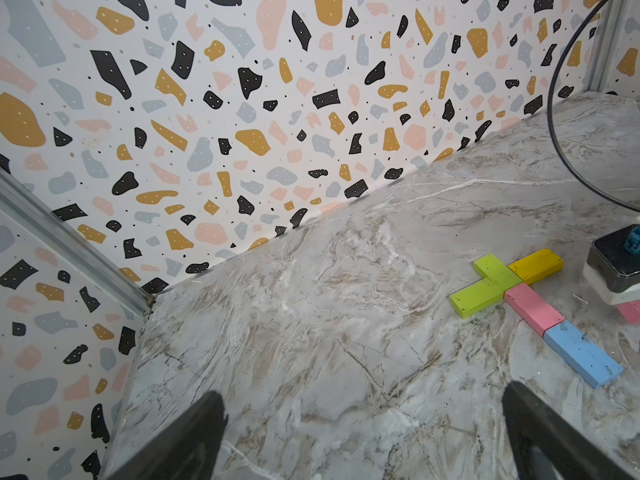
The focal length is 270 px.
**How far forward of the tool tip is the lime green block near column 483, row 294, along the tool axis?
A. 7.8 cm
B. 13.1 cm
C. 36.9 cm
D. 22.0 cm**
D. 22.0 cm

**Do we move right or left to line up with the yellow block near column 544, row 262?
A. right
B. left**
A. right

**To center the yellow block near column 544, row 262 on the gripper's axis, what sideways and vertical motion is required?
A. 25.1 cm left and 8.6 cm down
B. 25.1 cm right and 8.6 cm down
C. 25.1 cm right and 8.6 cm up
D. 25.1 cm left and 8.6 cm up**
B. 25.1 cm right and 8.6 cm down

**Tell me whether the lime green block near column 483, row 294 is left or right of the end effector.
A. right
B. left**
A. right

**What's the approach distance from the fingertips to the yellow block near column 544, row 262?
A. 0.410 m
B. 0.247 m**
B. 0.247 m

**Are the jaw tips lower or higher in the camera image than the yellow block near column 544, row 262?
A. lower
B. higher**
A. lower

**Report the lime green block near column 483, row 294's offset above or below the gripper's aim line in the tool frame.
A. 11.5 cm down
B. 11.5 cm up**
A. 11.5 cm down

